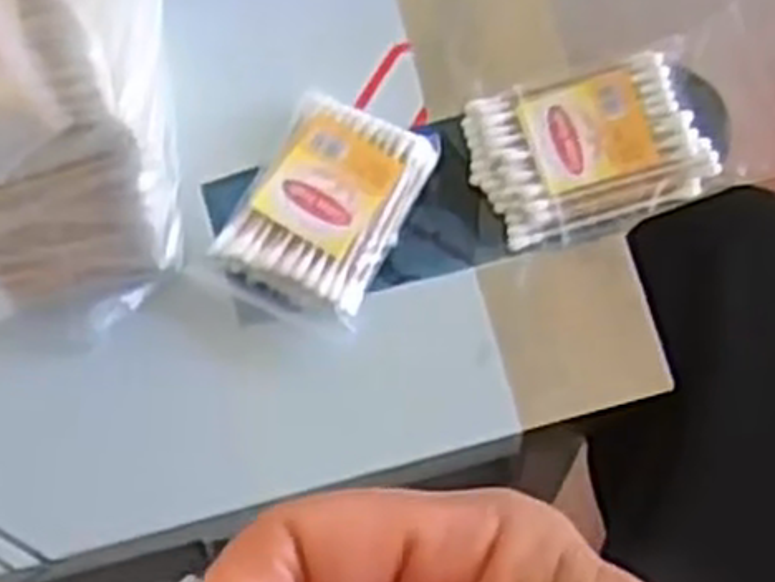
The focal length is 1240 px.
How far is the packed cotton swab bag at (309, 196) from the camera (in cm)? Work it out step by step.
Endpoints: (372, 115), (269, 307)
True span ≈ 8.0 cm
Apparent span = √((372 − 269)² + (307 − 115)²) = 218 px
Distance from the camera = focal length × true span ÷ apparent span = 1240 × 8.0 ÷ 218 = 45.5 cm
